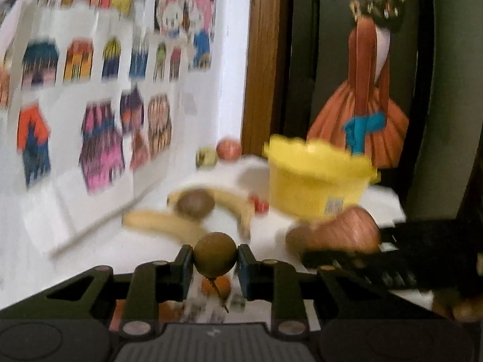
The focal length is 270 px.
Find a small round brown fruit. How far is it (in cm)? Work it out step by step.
Position in the image: (215, 251)
Endpoints: (198, 271), (231, 238)
Span in pixels = √((231 − 198)² + (271 − 238)²) = 47 px
Actual span ≈ 2.5 cm
Depth = focal length × actual span ÷ span in pixels = 270 × 2.5 ÷ 47 = 14.4 cm
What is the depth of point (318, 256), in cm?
20.0
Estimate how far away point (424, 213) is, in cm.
116.3
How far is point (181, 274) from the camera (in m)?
0.108
